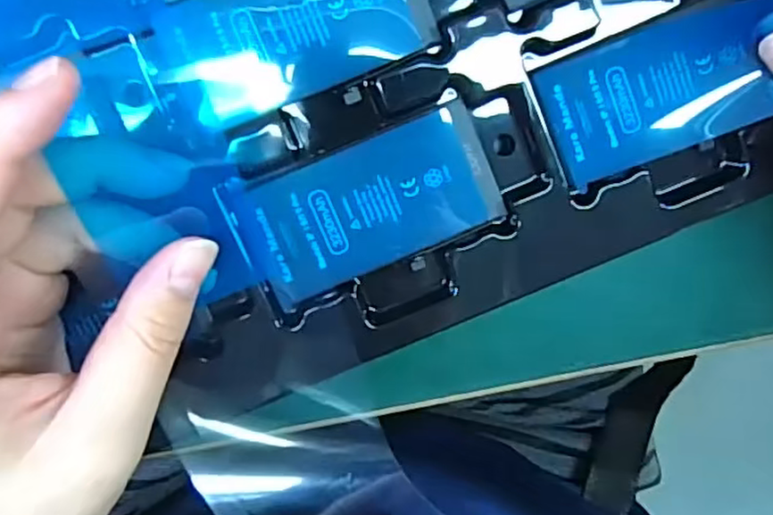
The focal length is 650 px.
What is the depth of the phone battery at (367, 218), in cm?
22.5
